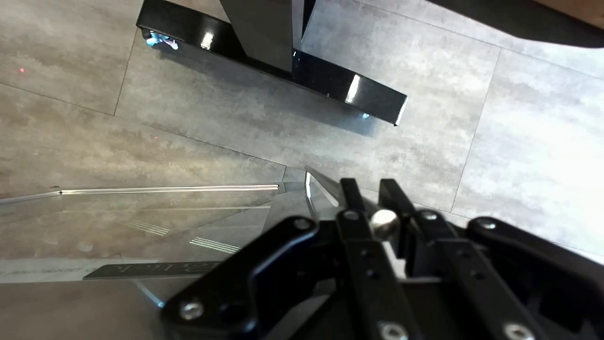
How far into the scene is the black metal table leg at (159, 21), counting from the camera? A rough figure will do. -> 746 mm
